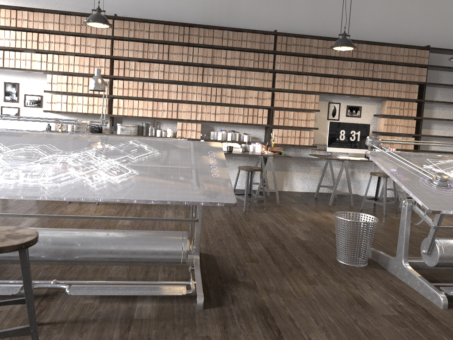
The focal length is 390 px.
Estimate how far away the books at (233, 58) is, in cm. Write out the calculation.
Opposite edges: (233, 50), (232, 65)
Physical size ≈ 22.6 cm
Size in the image = √((233 − 232)² + (65 − 50)²) = 15 px
Distance from the camera = focal length × physical size ÷ size in the image = 390 × 22.6 ÷ 15 = 587.6 cm
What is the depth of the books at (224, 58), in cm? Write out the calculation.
Opposite edges: (224, 49), (223, 65)
Physical size ≈ 22.8 cm
Size in the image = √((224 − 223)² + (65 − 49)²) = 16 px
Distance from the camera = focal length × physical size ÷ size in the image = 390 × 22.8 ÷ 16 = 555.8 cm
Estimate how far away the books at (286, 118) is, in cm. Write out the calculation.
Opposite edges: (286, 111), (285, 125)
Physical size ≈ 22.6 cm
Size in the image = √((286 − 285)² + (125 − 111)²) = 14 px
Distance from the camera = focal length × physical size ÷ size in the image = 390 × 22.6 ÷ 14 = 629.6 cm
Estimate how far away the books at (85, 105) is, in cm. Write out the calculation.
Opposite edges: (85, 96), (85, 112)
Physical size ≈ 23.2 cm
Size in the image = 112 − 96 = 16 px
Distance from the camera = focal length × physical size ÷ size in the image = 390 × 23.2 ÷ 16 = 565.5 cm
